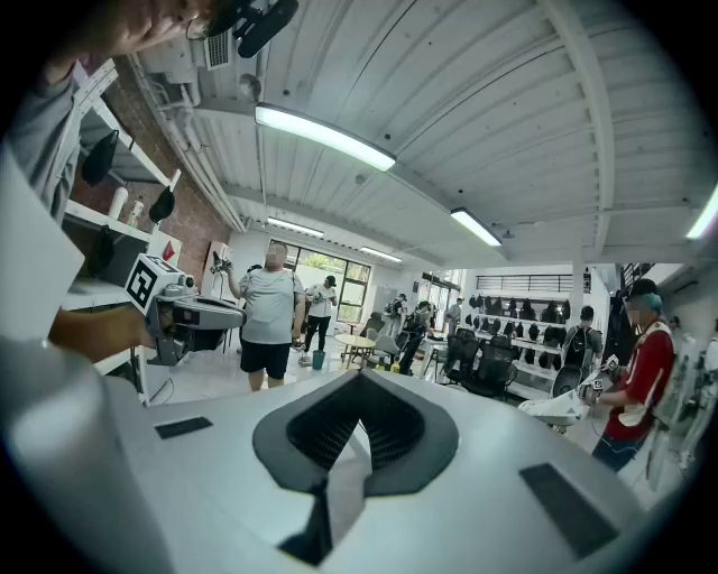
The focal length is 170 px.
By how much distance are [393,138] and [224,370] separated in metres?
3.464

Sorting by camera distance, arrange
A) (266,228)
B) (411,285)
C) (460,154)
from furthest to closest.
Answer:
(411,285) > (266,228) > (460,154)

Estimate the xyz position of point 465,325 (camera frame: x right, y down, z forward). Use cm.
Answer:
(226.7, 81.7, 329.1)

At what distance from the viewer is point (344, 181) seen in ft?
7.070

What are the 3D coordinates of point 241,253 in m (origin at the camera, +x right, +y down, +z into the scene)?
(-3.350, -0.966, 4.190)

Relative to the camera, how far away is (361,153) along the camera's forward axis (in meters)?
1.214

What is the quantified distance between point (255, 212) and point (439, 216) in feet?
13.487

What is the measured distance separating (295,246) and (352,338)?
3539 millimetres

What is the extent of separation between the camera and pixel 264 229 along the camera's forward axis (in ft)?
14.240

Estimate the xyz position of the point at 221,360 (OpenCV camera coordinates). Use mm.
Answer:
(-2115, 1108, 2048)

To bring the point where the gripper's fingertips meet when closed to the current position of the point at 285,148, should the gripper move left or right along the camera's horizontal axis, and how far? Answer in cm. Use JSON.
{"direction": "left", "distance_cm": 88.8}

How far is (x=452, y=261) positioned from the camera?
445.7cm

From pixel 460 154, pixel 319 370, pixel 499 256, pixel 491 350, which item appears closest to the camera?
pixel 460 154

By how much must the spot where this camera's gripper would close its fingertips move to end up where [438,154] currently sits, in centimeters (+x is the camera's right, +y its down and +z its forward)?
(80.5, -142.8, 127.6)

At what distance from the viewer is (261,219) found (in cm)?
401.3

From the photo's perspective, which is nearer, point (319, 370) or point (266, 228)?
point (319, 370)

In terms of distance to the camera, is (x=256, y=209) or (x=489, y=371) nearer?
(x=489, y=371)

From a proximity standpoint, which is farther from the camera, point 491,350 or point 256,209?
point 256,209

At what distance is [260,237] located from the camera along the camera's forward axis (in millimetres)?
4404

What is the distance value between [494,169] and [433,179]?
0.712 metres

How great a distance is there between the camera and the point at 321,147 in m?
1.567

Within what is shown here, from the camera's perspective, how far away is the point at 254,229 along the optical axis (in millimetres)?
4282

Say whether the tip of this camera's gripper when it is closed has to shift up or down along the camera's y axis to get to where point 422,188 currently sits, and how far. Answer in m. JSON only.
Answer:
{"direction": "up", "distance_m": 1.235}

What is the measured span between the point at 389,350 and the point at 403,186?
2411mm

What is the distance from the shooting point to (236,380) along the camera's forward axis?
175.2cm

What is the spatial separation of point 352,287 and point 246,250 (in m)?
3.301

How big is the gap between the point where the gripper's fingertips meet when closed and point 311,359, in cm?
329.3
